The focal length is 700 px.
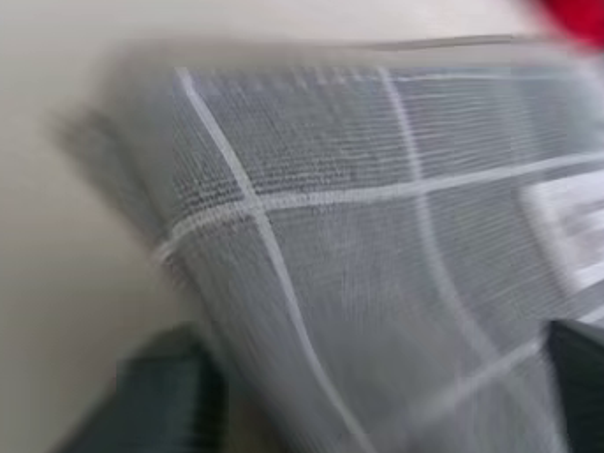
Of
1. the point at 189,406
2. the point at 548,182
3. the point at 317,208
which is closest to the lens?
the point at 189,406

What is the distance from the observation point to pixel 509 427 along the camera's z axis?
0.106 m

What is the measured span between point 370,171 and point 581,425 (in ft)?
0.186

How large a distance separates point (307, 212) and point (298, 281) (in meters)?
0.011

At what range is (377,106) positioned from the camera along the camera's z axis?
0.131 meters

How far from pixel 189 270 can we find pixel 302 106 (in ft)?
0.127

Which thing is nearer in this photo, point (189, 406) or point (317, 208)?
point (189, 406)

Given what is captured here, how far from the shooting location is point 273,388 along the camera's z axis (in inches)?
3.26

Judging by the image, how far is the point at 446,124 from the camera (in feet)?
0.480

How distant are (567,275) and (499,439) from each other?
0.073 m

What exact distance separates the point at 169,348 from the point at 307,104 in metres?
0.055

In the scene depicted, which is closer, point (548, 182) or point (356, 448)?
point (356, 448)

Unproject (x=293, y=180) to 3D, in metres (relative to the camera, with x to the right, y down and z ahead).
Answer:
(-0.001, -0.007, 0.106)

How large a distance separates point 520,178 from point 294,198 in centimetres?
7.4

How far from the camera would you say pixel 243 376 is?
8.3 cm

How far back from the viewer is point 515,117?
170 mm

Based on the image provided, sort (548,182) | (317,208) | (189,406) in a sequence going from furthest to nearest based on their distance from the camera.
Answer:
(548,182) → (317,208) → (189,406)

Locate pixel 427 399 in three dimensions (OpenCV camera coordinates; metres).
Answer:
(0.018, 0.025, 0.099)

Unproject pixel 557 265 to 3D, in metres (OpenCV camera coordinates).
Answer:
(0.061, 0.009, 0.162)

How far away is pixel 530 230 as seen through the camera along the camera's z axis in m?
0.156

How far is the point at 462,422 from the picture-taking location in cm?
10.0

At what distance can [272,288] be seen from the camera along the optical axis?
0.097m

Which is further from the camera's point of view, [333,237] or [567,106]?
[567,106]
